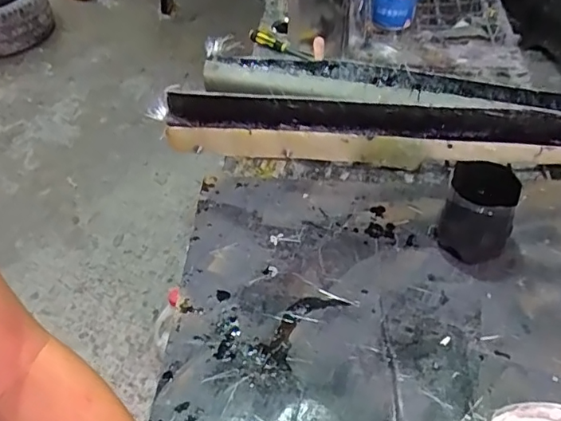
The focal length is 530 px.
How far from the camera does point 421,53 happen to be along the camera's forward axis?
1246mm

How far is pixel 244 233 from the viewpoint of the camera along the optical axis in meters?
0.841

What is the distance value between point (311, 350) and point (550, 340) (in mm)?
313

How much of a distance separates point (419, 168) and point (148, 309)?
40.57 inches

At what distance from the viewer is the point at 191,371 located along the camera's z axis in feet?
2.193

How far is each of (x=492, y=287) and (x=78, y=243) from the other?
57.20 inches

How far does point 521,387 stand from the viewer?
25.92 inches

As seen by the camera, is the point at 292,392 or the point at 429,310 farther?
the point at 429,310

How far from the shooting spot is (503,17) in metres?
1.296

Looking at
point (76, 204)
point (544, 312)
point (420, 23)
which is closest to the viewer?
point (544, 312)

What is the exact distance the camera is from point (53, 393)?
396mm

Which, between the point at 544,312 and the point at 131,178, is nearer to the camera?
the point at 544,312

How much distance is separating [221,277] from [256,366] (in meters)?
0.153

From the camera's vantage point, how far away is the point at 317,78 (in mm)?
1026

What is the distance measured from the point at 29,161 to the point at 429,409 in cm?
194.9

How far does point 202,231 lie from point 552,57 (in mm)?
2164

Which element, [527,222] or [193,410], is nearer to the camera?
[193,410]

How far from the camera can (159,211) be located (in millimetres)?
1931

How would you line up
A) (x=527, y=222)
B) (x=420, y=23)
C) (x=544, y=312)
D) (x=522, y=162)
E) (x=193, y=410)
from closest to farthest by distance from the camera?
(x=193, y=410)
(x=544, y=312)
(x=527, y=222)
(x=522, y=162)
(x=420, y=23)

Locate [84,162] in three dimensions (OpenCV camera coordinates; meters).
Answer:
(-0.798, -0.196, 2.149)

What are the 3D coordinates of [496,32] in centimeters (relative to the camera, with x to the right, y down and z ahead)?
(51.6, -42.5, 126.3)

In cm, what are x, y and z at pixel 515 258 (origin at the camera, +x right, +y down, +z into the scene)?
(35.3, 7.2, 79.3)

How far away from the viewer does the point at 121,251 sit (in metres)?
1.800
